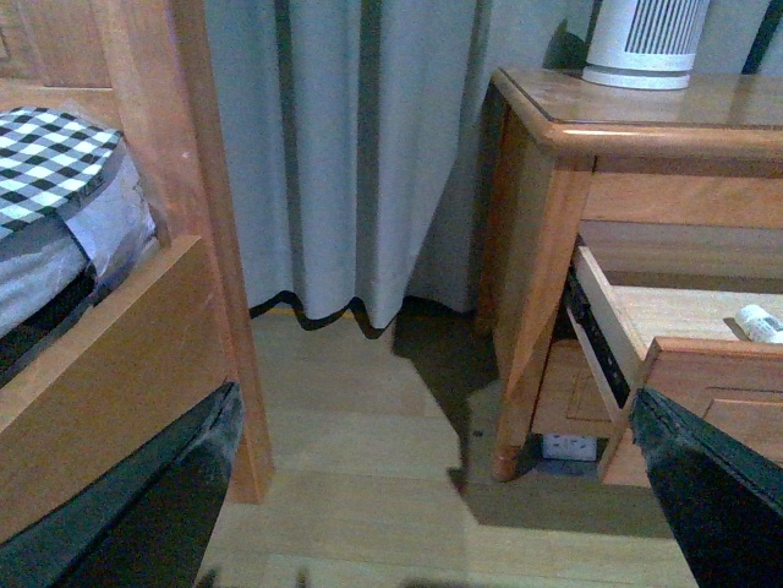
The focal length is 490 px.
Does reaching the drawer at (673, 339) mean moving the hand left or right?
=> Right
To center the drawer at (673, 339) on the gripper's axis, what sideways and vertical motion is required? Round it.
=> Right 17 cm, then down 11 cm
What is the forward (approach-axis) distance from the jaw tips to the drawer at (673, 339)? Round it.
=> 18 cm
